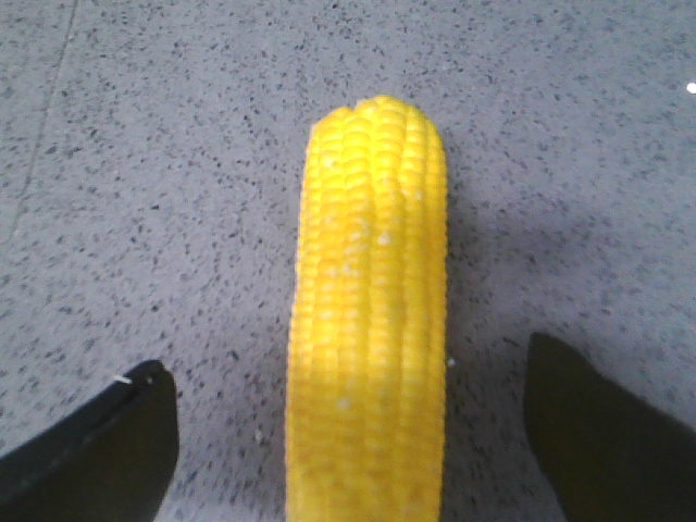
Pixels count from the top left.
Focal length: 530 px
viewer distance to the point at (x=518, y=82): 8.9 inches
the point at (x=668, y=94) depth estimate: 8.9 inches
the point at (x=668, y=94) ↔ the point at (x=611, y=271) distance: 3.4 inches
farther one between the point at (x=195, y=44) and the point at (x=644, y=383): The point at (x=195, y=44)
